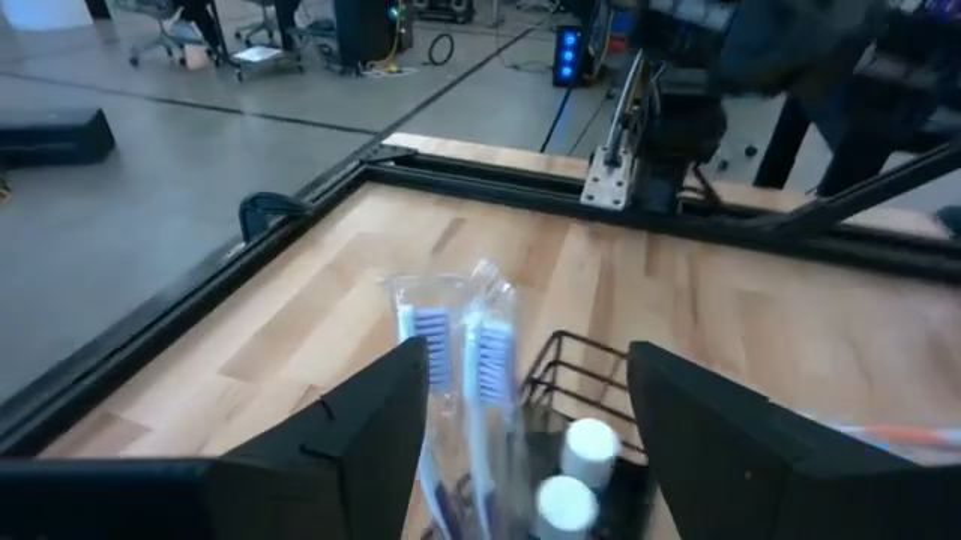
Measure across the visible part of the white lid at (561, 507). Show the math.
True size ≈ 3.0 cm
Edges: (538, 507), (598, 507)
Size in the image = 598 - 538 = 60 px
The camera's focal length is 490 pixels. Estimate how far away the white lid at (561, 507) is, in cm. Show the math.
Distance = focal length * true size / size in the image = 490 * 3.0 / 60 = 24.5 cm
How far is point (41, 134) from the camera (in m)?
2.356
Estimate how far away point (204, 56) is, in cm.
350.5
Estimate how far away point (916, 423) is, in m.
0.363
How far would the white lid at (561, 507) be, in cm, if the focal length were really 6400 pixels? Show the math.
Distance = focal length * true size / size in the image = 6400 * 3.0 / 60 = 320.0 cm
